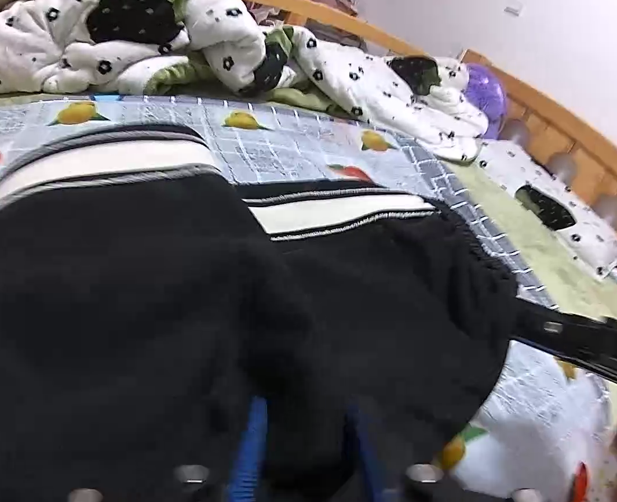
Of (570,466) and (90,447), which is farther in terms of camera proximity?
(570,466)

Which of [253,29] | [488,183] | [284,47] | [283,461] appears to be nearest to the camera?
[283,461]

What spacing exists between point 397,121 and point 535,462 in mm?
737

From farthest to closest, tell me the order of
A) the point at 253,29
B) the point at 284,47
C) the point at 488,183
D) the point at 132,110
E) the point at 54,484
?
the point at 488,183 → the point at 284,47 → the point at 253,29 → the point at 132,110 → the point at 54,484

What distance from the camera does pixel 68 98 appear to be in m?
0.41

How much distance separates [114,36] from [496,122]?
134.3 centimetres

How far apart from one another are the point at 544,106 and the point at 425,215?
128.1 centimetres

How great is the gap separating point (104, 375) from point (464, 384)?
0.23 meters

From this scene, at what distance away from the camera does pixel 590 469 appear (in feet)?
0.70

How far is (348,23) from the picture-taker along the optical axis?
3.363ft

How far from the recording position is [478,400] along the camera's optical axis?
22.5 cm

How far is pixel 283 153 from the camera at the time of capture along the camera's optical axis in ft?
1.54

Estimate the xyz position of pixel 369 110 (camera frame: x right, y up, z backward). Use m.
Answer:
(0.134, 0.317, -0.748)

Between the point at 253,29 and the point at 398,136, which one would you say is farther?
the point at 398,136

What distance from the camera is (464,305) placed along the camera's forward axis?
0.968 feet

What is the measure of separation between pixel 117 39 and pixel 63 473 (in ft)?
1.98

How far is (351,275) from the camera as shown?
0.28 m

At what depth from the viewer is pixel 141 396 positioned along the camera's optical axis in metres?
0.13

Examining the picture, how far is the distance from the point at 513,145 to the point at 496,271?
1.16 metres

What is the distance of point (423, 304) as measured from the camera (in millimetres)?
287

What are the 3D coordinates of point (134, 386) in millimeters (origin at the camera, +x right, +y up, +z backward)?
(-73, -53, -127)

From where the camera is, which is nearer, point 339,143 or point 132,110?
point 132,110

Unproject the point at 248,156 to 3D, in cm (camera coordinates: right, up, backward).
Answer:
(-7.3, 11.9, -42.9)
